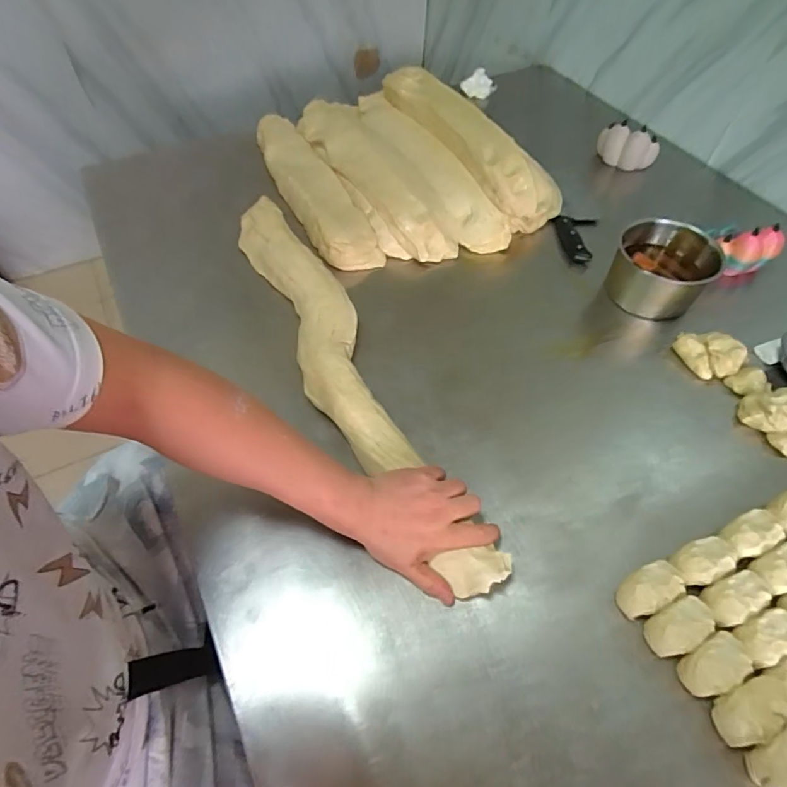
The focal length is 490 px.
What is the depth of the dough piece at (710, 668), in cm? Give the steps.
Endpoints: (686, 689), (744, 646)
Real size ≈ 7.2 cm
Size in pixels = √((744 − 686)² + (689 − 646)²) = 72 px
Distance from the camera = focal length × real size / size in pixels = 490 × 7.2 / 72 = 49.0 cm
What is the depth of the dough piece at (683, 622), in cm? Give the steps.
Endpoints: (650, 648), (709, 609)
Real size ≈ 7.4 cm
Size in pixels = √((709 − 650)² + (648 − 609)²) = 71 px
Distance from the camera = focal length × real size / size in pixels = 490 × 7.4 / 71 = 51.1 cm
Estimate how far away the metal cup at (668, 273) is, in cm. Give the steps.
Endpoints: (608, 269), (722, 269)
Real size ≈ 19.0 cm
Size in pixels = 722 − 608 = 114 px
Distance from the camera = focal length × real size / size in pixels = 490 × 19.0 / 114 = 81.7 cm
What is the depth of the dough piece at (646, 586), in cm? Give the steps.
Endpoints: (618, 609), (677, 570)
Real size ≈ 7.6 cm
Size in pixels = √((677 − 618)² + (609 − 570)²) = 71 px
Distance from the camera = focal length × real size / size in pixels = 490 × 7.6 / 71 = 52.5 cm
